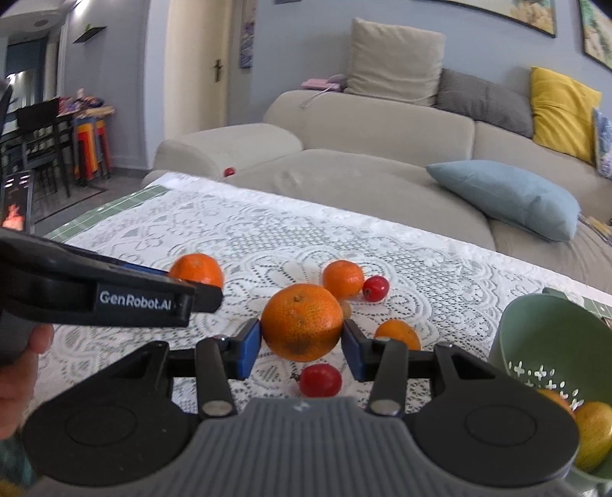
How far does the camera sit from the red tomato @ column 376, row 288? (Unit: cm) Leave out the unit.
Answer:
30.8
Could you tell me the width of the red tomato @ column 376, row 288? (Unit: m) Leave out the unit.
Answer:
0.031
